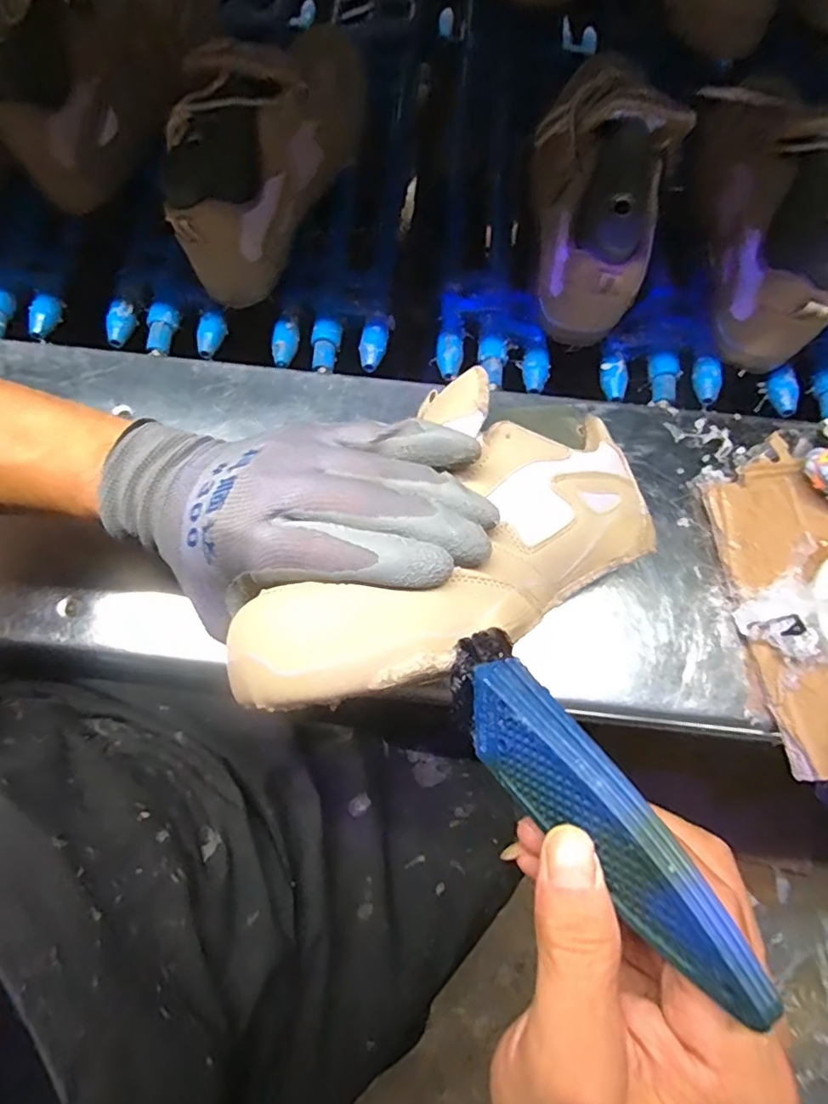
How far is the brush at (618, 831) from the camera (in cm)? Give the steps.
Opposite edges: (455, 655), (774, 1025)
Real size parallel to the image plane ~ 16.1 cm
Size in the image = sqrt((774 - 455)**2 + (1025 - 655)**2) = 489 px
Focal length ~ 580 px
Distance = focal length * real size / size in the image = 580 * 16.1 / 489 = 19.1 cm
